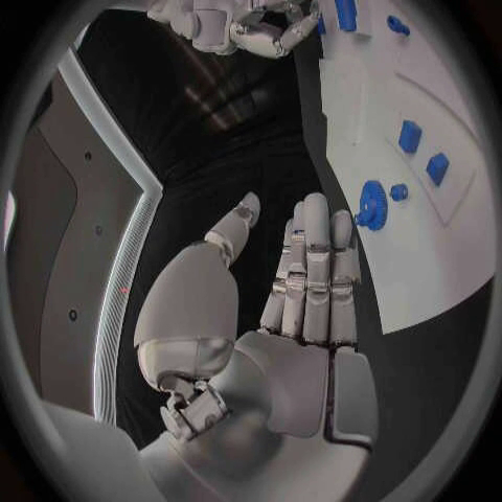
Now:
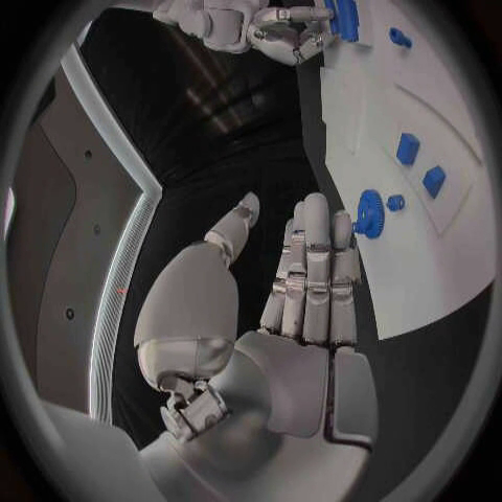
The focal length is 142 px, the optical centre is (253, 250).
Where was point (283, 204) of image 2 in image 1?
[285, 200]
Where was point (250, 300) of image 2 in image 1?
[252, 297]
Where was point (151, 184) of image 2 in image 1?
[151, 183]
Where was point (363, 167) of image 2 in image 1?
[365, 158]
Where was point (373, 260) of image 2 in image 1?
[377, 253]
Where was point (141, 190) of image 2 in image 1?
[142, 190]
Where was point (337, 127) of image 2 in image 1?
[337, 118]
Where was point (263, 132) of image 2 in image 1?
[262, 128]
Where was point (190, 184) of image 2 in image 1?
[191, 182]
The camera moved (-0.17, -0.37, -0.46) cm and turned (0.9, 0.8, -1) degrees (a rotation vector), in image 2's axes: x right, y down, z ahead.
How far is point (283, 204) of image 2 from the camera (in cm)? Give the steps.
Same point in image 1: (285, 200)
Lens distortion: too large to triangulate
Depth ≈ 83.3 cm
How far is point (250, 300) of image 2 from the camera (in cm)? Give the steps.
Same point in image 1: (252, 297)
Lens distortion: too large to triangulate
Depth ≈ 69.9 cm
